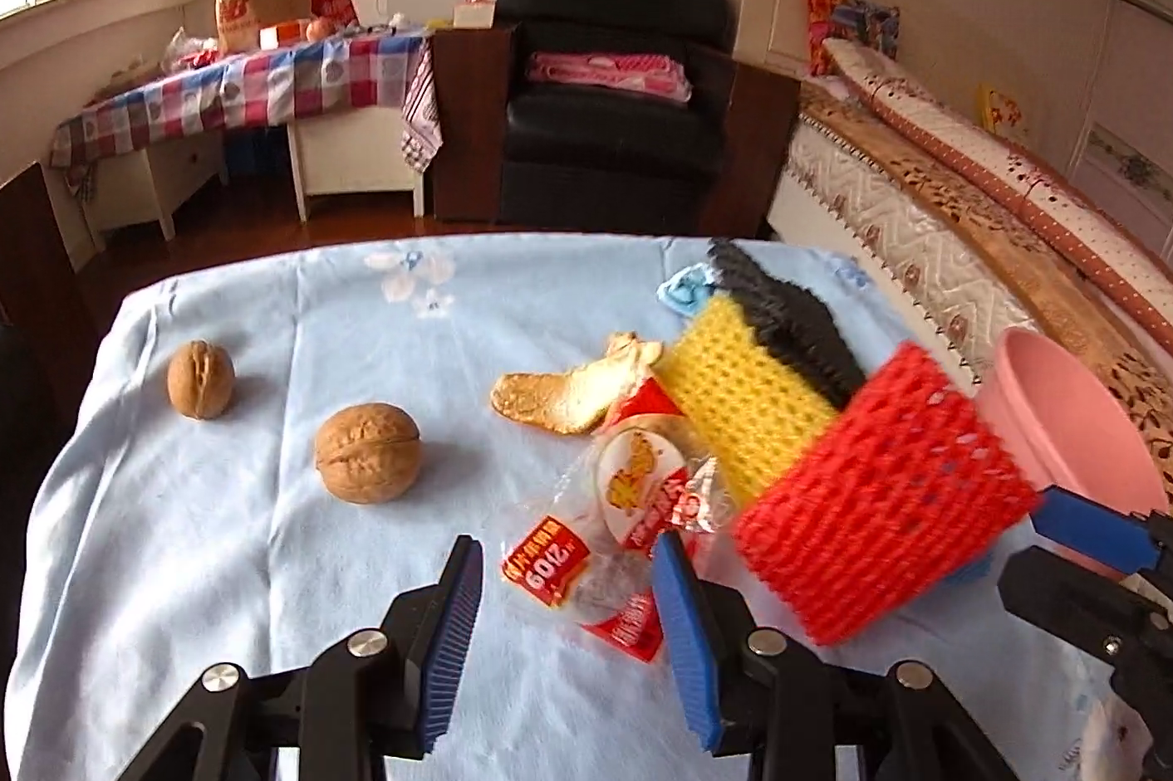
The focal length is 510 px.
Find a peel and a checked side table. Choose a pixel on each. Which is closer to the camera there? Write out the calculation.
Peel: at (566, 392), depth ≈ 21.5 cm
Checked side table: at (250, 85), depth ≈ 89.9 cm
Depths: 21.5 < 89.9
Closer: peel
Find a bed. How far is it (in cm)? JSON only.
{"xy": [981, 202], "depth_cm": 67.5}
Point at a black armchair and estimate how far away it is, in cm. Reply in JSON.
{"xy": [607, 110], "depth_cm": 110.2}
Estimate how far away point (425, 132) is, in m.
1.052
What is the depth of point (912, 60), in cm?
125.3
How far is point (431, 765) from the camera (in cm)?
12.1
